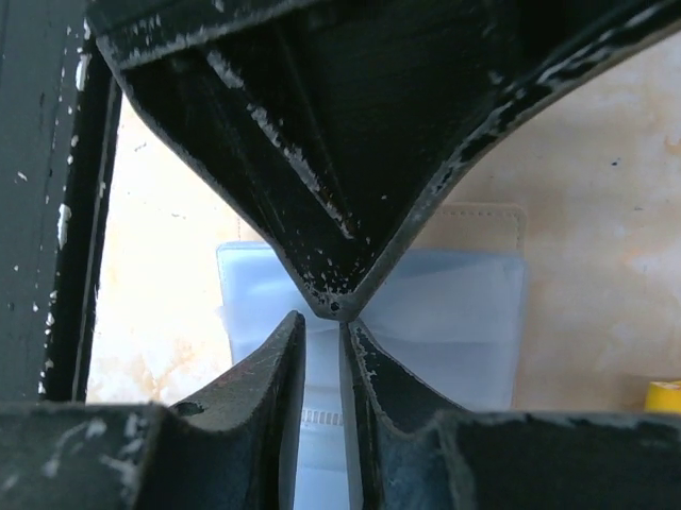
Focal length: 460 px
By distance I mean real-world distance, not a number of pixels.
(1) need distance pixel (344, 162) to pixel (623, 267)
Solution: 11.7 centimetres.
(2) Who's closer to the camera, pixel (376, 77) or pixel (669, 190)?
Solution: Pixel (376, 77).
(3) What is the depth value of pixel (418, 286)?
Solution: 16.0 centimetres.
